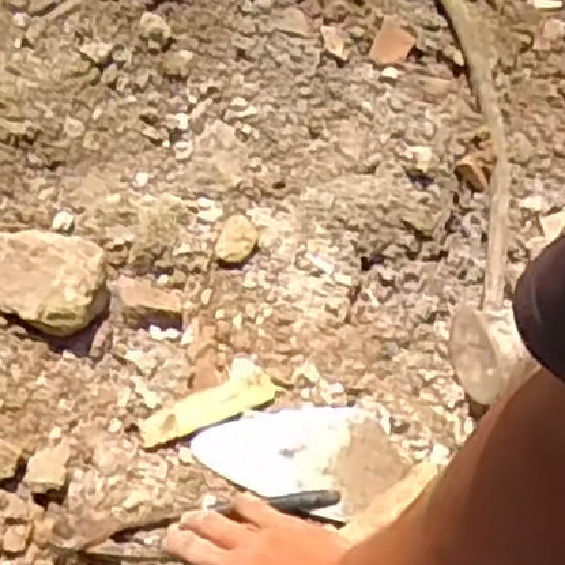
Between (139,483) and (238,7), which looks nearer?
(139,483)

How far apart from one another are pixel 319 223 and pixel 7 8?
0.365m

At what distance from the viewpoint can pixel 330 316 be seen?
876 mm

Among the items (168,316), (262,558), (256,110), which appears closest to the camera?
(262,558)

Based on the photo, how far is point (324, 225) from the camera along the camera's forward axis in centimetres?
92.7

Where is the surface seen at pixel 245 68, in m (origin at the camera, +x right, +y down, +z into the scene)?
(-0.037, -0.213, 0.970)

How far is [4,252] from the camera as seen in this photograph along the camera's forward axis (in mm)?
823

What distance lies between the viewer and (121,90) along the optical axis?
37.23 inches

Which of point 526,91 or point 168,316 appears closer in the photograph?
point 168,316

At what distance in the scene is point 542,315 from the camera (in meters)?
0.332

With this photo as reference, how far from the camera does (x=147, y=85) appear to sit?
95.2cm

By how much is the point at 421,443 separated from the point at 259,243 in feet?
0.777

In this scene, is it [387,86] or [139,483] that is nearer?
[139,483]

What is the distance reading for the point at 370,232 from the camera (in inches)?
36.94

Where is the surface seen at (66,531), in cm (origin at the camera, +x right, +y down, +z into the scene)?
(-16.1, 18.5, 73.8)

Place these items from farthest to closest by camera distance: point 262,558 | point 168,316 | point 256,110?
point 256,110
point 168,316
point 262,558

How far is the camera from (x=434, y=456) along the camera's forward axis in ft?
2.726

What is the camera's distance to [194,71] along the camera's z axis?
0.963 meters

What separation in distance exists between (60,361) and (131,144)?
0.230 meters

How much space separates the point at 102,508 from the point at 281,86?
44.9 centimetres

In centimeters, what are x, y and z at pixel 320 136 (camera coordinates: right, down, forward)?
(3.8, -14.4, 96.4)

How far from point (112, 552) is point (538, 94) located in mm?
660

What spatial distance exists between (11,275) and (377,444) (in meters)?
0.333
